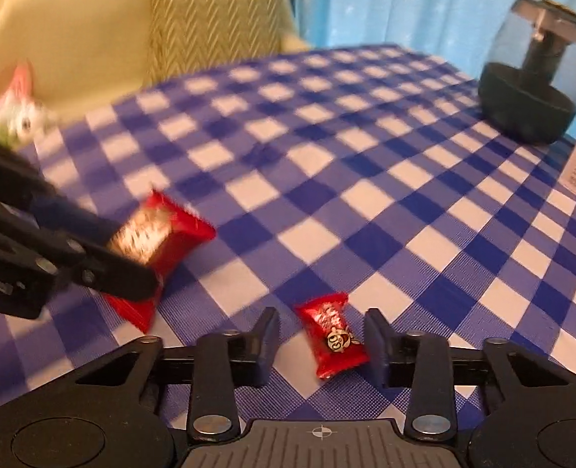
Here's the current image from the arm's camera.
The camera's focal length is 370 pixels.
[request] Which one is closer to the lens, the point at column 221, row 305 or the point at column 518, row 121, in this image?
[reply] point at column 221, row 305
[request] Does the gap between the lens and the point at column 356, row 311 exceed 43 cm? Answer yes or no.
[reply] No.
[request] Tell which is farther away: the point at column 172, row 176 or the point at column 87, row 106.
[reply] point at column 87, row 106
